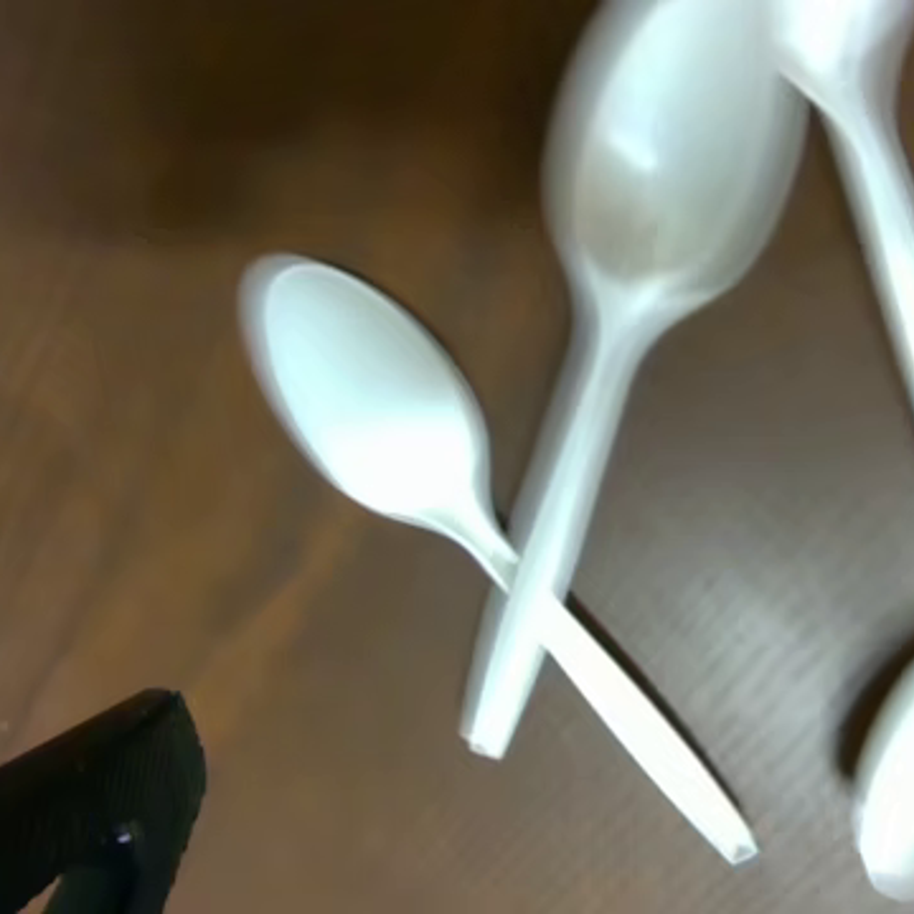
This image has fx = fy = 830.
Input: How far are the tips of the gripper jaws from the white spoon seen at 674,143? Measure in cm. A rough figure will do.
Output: Measured from the fingertips, the white spoon seen at 674,143 is 11 cm away.
